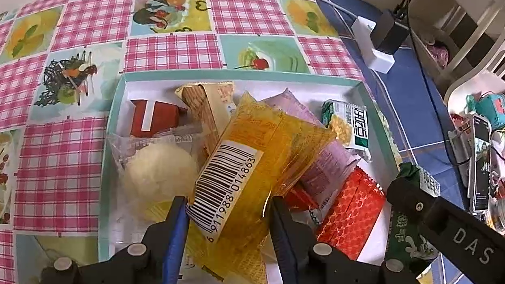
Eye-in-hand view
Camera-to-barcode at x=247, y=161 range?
10.9 cm
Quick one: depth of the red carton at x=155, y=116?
22.3 cm
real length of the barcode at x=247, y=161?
4.3 cm
